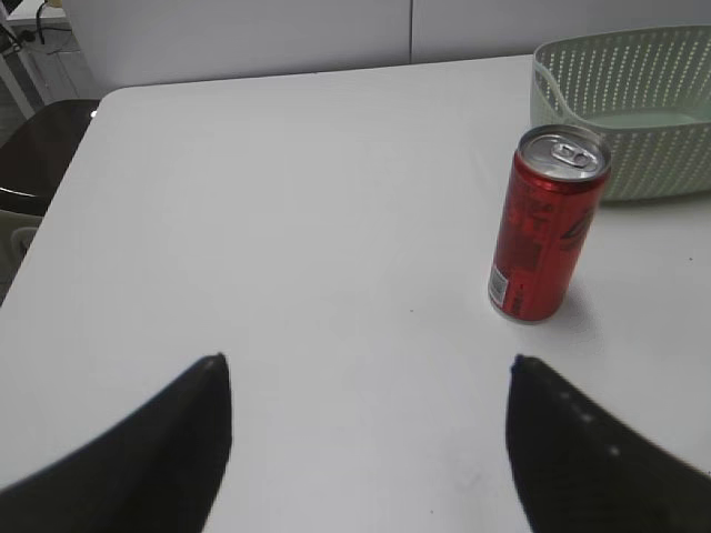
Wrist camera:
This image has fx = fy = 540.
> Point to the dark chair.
(39, 151)
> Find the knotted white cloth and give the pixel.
I don't see any knotted white cloth in this image.
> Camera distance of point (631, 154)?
44.1cm
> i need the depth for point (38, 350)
39.6cm
